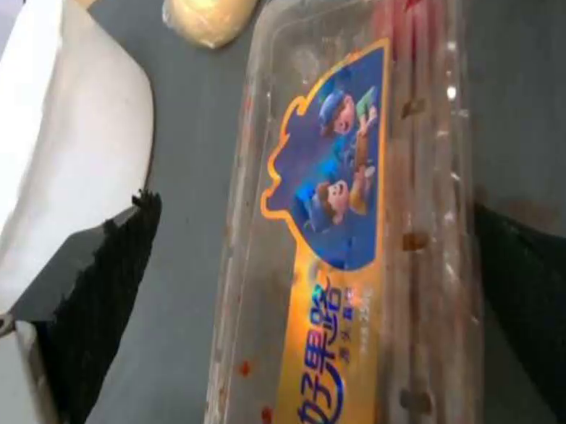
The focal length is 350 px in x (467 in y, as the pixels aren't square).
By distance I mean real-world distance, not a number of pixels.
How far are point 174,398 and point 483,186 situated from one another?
0.666ft

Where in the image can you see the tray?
[350,235]

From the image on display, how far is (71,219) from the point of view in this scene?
0.806 ft

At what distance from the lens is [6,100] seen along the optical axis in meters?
0.363

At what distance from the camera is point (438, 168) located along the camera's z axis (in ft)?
0.375

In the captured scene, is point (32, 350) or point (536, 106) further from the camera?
point (536, 106)

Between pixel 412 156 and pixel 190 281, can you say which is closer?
pixel 412 156

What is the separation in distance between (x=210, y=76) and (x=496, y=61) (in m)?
0.200

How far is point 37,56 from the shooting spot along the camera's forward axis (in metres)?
0.353

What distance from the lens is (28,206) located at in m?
0.221

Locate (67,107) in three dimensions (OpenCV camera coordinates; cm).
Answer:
(-14.4, -5.2, 23.2)

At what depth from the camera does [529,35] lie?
0.136 m

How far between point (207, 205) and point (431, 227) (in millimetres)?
168

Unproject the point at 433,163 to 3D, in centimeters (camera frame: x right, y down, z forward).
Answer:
(4.9, -1.2, 11.5)

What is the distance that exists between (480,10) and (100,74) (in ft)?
0.815

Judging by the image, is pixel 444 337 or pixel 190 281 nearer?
pixel 444 337

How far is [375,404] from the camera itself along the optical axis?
0.105 meters

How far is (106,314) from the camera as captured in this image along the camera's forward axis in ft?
0.302
